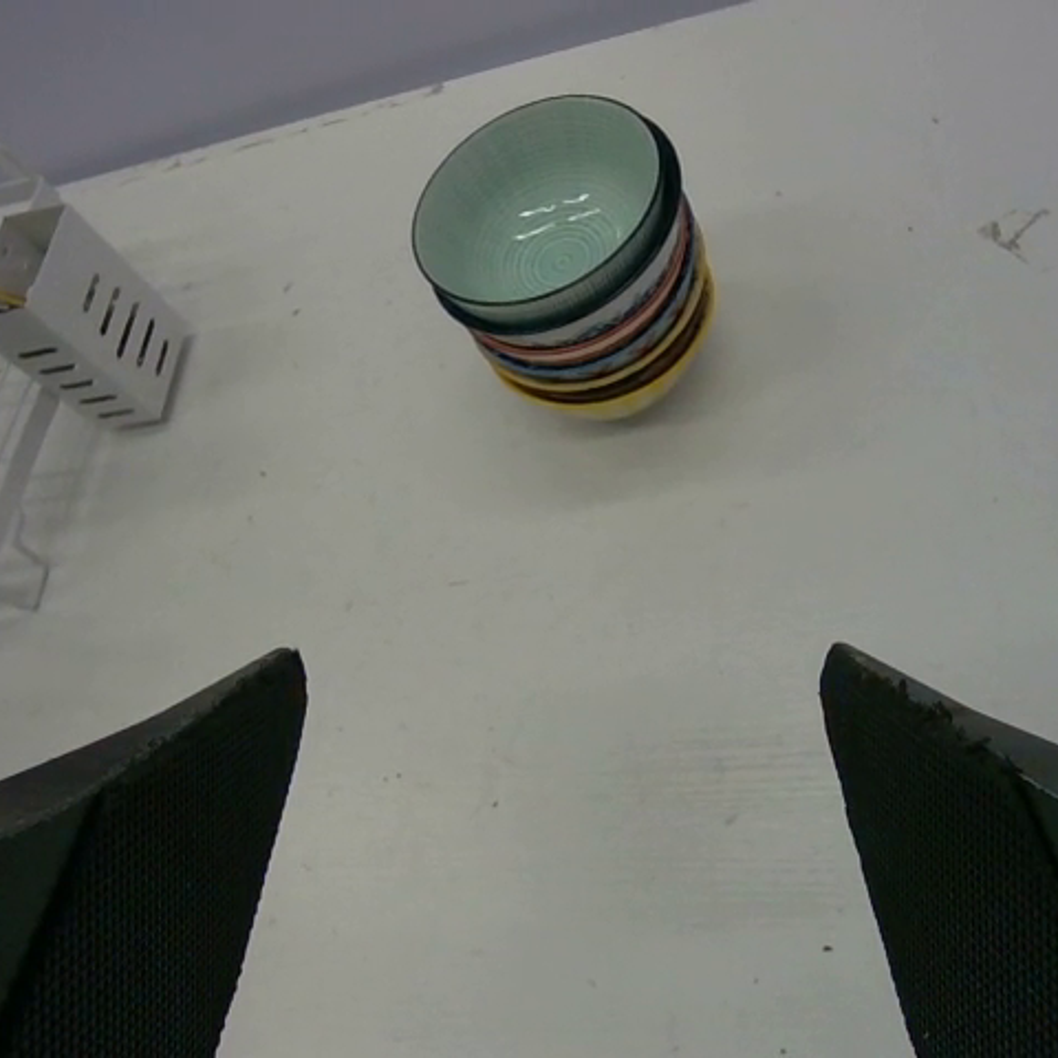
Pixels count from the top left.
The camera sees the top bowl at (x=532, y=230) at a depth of 375 mm.
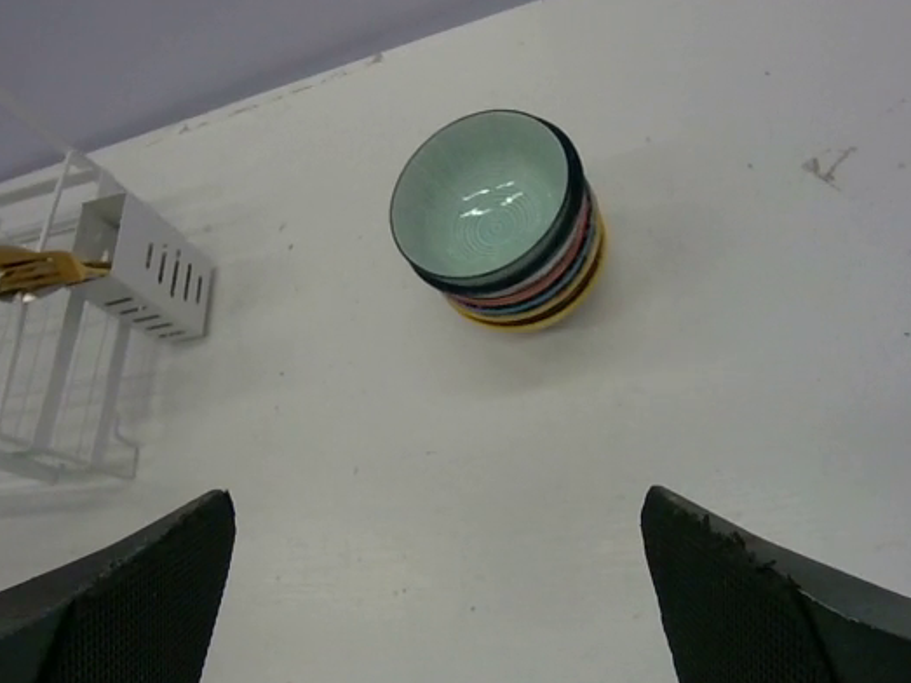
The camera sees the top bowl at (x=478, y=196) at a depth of 421 mm.
